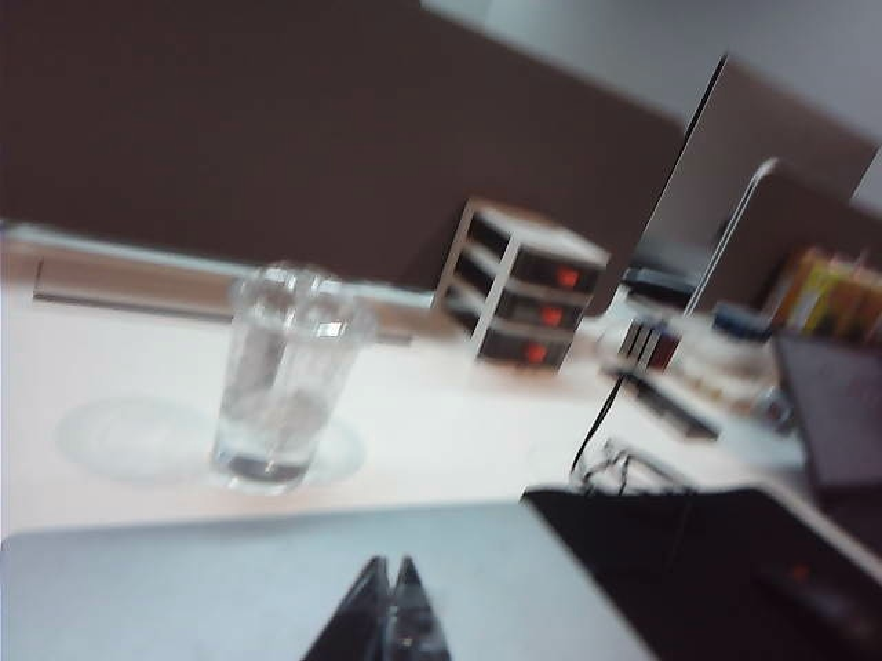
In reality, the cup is 7.1 cm wide.
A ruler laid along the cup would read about 14.8 cm.
